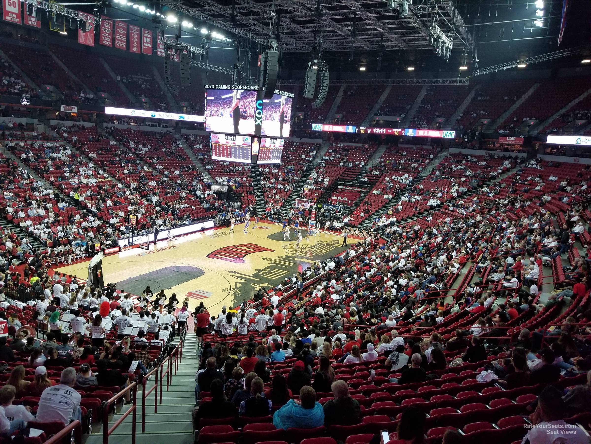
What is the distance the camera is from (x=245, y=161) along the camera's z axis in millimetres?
22953

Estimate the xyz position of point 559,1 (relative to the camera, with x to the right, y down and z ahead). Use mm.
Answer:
(14760, -12347, 22062)

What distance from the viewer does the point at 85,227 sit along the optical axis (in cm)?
2336

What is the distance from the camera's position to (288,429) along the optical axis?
414 centimetres

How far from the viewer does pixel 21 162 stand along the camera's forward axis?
1025 inches

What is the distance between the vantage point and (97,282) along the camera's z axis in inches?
640

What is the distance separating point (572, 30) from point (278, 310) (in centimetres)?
2313

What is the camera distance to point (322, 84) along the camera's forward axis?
71.0 ft

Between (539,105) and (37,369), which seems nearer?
(37,369)

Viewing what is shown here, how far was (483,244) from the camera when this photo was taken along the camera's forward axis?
17.7m

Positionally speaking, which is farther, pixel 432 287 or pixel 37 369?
pixel 432 287

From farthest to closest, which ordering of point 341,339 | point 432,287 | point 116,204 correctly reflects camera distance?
1. point 116,204
2. point 432,287
3. point 341,339

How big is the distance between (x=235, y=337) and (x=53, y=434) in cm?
803

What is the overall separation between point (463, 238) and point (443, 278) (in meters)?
5.29

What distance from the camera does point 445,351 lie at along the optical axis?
7617 mm

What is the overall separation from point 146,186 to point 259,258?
1291cm

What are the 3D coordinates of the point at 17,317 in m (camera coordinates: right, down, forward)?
(-7.14, 2.44, 10.12)

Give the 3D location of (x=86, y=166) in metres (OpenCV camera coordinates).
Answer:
(-15.48, -4.09, 29.12)

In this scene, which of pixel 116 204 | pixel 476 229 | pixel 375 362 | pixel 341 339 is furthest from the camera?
pixel 116 204

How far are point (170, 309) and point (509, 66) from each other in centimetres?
2813

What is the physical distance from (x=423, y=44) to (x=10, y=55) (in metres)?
33.4

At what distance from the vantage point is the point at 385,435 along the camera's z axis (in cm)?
364

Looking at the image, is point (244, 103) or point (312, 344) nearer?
point (312, 344)
